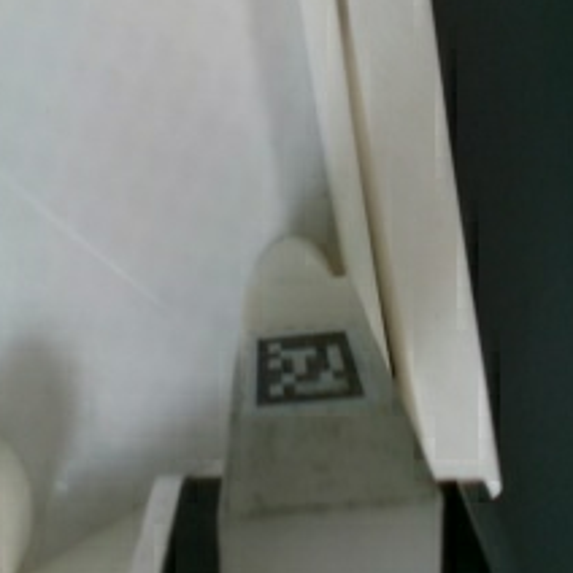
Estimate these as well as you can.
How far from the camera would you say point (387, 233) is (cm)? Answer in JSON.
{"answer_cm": 11.9}

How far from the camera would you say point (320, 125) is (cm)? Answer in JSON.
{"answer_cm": 13.8}

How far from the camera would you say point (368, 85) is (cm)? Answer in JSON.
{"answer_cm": 11.2}

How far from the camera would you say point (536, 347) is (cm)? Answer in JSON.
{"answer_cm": 15.6}

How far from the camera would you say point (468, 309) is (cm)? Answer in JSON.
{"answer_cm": 12.4}

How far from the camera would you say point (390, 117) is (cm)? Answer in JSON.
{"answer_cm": 11.4}

